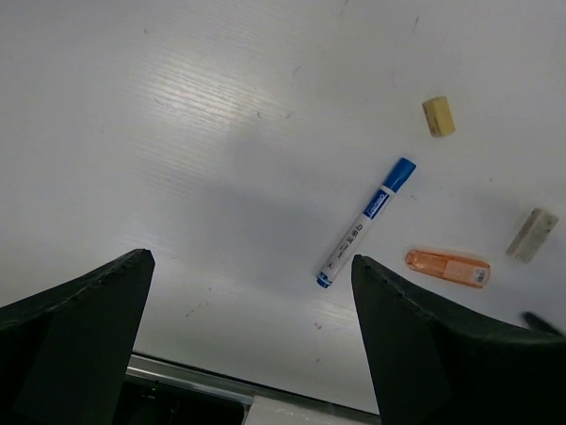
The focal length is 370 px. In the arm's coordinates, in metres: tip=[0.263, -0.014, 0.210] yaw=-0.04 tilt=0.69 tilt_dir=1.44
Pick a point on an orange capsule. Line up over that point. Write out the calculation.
Orange capsule: at (458, 268)
Spot straight below the gripper: (244, 194)
Gap right in the picture ≈ 0.209 m
Gap up in the picture ≈ -0.072 m
Picture right, in the arm's axes = (cos(yaw), sin(yaw)) = (cos(-0.04), sin(-0.04)) = (0.999, -0.040)
Picture up, in the arm's axes = (-sin(yaw), cos(yaw)) = (0.040, 0.999)
Move = gap right × picture right + gap up × picture up = 0.209 × (0.999, -0.040) + (-0.072) × (0.040, 0.999) = (0.206, -0.080) m
New position = tip + move = (0.263, -0.014) + (0.206, -0.080) = (0.469, -0.094) m
Length of the move = √(0.206² + (-0.080)²) = 0.221 m
Lined up already (within 0.02 m)? 0.221 ≥ 0.02, so no
